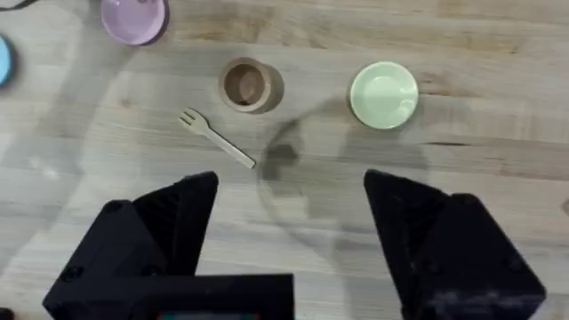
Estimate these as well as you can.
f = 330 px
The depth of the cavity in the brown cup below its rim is 4.7 centimetres.
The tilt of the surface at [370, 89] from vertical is 88 deg.
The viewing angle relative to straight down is 7 deg.
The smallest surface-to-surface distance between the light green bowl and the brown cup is 7.9 centimetres.
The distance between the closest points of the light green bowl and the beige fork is 13.6 centimetres.
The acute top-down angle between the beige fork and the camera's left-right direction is 40 deg.
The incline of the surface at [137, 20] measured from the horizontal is 3 deg.
